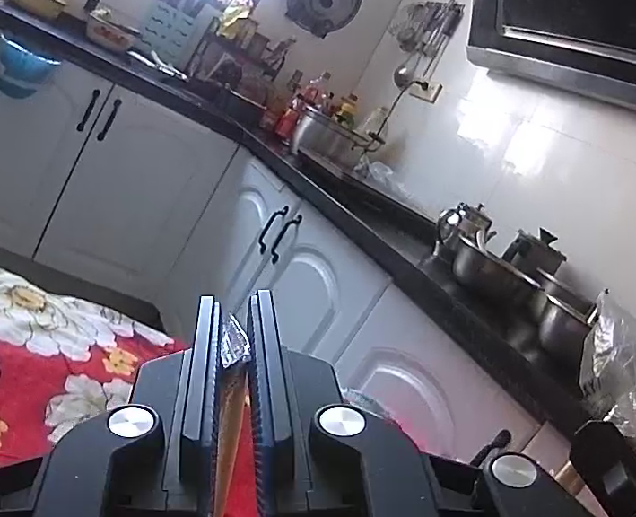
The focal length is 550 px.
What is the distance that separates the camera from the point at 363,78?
87.03 inches

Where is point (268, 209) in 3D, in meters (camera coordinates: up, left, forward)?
(0.120, 0.121, 1.358)

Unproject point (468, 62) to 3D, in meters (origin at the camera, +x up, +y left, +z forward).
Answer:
(0.650, -0.536, 1.773)

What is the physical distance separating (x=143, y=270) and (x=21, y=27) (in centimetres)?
81.5

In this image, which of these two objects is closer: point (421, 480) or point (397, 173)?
point (421, 480)

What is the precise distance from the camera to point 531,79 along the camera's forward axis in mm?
1480

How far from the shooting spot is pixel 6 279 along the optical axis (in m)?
0.459

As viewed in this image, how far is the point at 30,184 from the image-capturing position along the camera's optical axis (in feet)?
4.511

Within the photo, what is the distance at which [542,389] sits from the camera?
2.079 feet

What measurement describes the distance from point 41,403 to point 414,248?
0.849 meters

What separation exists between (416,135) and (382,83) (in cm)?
35.1

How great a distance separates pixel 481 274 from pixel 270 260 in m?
0.522

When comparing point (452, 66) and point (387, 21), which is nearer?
point (452, 66)

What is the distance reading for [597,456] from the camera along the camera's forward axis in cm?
15.9

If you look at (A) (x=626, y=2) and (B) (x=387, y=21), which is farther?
(B) (x=387, y=21)

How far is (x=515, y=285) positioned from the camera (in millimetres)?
910

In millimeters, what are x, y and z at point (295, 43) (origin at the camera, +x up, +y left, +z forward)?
(837, 73, 2057)

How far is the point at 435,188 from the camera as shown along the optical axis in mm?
1734

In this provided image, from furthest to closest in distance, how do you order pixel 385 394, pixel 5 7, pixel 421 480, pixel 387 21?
pixel 387 21 → pixel 5 7 → pixel 385 394 → pixel 421 480

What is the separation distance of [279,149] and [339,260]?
0.549 meters

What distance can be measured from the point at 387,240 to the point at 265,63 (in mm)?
1267

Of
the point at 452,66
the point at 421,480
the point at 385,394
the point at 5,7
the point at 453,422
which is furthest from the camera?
the point at 452,66

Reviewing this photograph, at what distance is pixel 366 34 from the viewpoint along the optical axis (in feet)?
7.105
